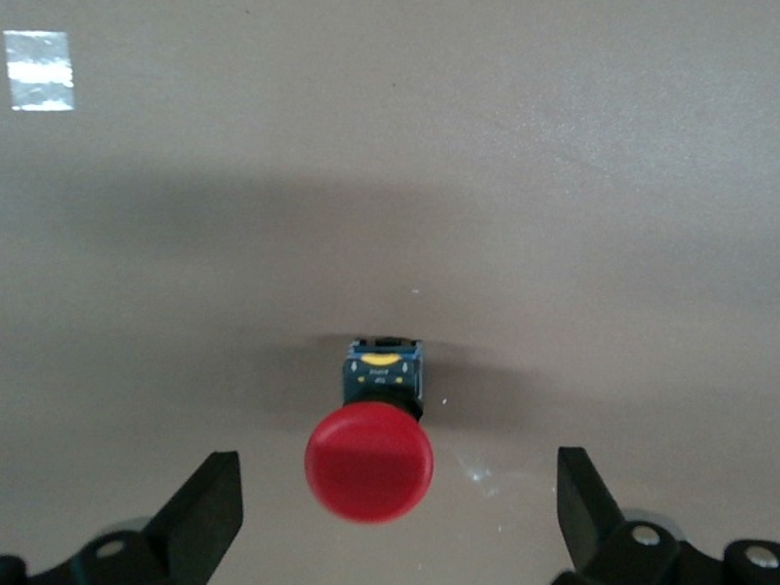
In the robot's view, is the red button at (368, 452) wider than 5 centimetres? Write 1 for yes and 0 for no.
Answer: 0
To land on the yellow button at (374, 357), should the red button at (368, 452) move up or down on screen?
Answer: up
